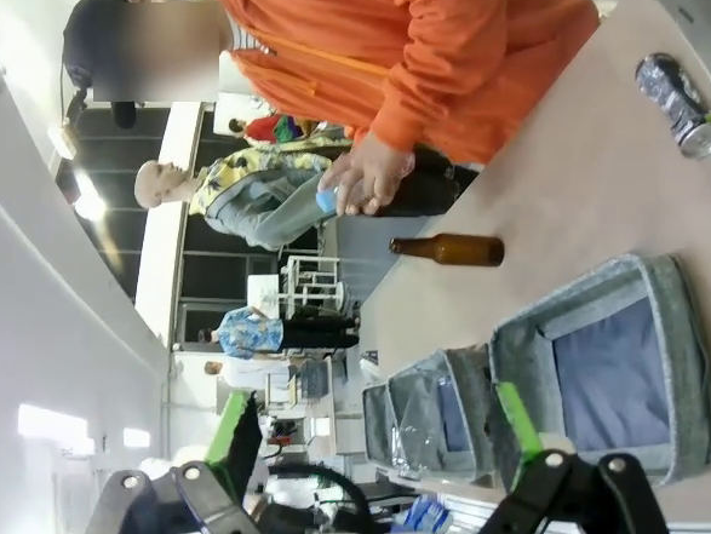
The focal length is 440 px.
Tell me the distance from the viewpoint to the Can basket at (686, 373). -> around 0.30 meters
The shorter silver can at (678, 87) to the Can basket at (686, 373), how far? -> around 0.27 meters
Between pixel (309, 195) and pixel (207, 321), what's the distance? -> around 5.10 meters
